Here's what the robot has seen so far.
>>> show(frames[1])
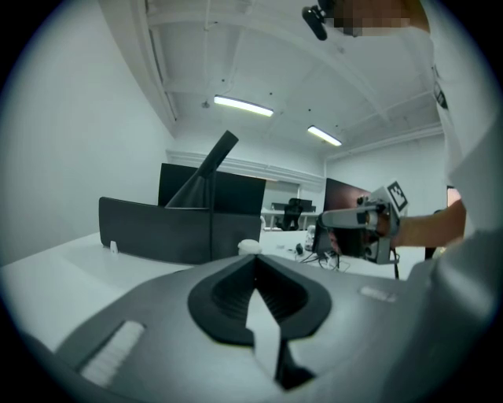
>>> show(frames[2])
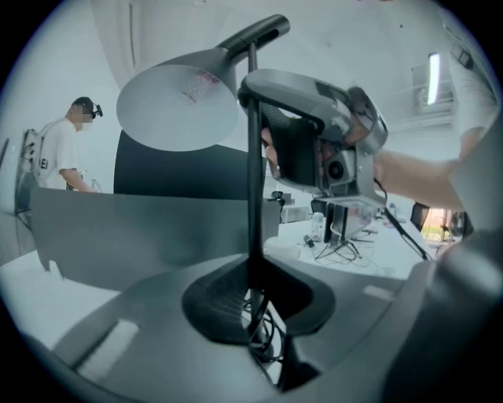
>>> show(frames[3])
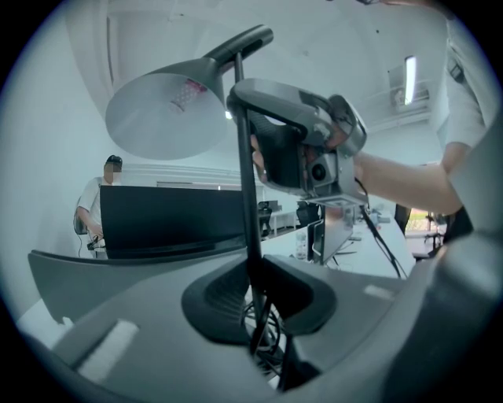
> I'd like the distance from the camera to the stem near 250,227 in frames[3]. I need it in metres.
~0.10 metres
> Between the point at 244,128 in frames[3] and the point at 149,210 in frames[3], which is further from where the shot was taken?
the point at 149,210 in frames[3]
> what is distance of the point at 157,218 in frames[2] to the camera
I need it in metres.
~0.21 metres
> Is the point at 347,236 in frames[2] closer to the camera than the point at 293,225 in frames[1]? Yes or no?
yes
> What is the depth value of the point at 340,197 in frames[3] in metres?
~0.11 metres
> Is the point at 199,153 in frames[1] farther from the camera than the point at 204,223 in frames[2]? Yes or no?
yes
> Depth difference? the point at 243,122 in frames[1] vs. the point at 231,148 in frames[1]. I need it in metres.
~2.89 metres
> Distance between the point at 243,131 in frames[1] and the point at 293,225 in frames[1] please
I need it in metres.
~3.12 metres
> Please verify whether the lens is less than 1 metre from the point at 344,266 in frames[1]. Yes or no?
yes
